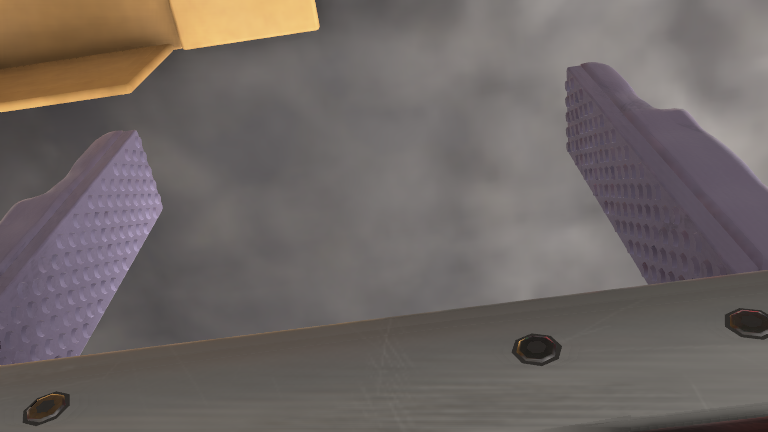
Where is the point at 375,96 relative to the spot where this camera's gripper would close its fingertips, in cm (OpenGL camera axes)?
(0.4, 2.5, -7.8)

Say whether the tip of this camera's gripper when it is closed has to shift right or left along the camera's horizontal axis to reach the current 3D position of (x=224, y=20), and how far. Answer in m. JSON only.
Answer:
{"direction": "left", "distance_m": 0.048}

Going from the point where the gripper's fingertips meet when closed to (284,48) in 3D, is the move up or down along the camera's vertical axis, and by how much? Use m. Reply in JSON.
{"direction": "up", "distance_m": 0.041}

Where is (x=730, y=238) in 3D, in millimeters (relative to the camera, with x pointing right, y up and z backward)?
(50, -3, -100)

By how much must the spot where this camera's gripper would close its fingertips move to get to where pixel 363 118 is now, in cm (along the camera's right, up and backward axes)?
(0.0, 1.7, -8.2)

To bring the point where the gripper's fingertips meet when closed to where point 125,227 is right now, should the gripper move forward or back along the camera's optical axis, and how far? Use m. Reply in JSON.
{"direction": "back", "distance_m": 0.019}

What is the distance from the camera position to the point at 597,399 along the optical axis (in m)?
0.062

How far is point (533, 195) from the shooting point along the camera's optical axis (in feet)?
0.928

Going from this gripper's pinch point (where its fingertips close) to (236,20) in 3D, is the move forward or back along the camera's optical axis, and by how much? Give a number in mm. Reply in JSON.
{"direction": "forward", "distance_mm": 59}

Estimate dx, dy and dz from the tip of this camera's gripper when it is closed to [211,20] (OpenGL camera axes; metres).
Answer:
(-0.052, 0.048, -0.059)

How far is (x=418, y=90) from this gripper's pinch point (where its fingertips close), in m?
0.085

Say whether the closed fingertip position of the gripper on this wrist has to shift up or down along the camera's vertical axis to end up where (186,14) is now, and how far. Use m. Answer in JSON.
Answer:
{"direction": "up", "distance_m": 0.050}

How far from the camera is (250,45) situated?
25.3 centimetres

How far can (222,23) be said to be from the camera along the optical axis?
244 millimetres

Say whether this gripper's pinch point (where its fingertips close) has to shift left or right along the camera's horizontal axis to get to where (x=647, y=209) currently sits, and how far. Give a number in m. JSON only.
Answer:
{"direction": "right", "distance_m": 0.055}

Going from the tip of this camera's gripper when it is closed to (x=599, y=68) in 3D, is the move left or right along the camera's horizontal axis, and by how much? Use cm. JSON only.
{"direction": "right", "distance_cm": 6.0}

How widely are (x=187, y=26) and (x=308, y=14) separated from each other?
4.3 centimetres

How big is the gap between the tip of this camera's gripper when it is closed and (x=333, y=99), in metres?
0.083

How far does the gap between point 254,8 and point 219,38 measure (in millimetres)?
17
